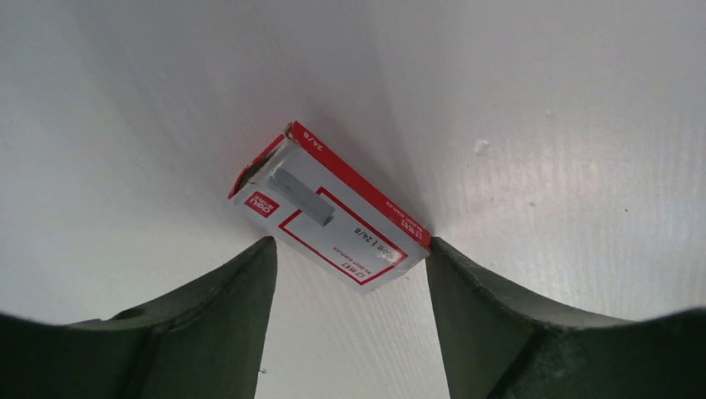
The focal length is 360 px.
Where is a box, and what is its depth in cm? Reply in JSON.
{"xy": [300, 193], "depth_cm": 12.2}
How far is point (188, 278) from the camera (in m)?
0.17
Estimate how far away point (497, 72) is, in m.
0.12
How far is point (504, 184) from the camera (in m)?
0.14
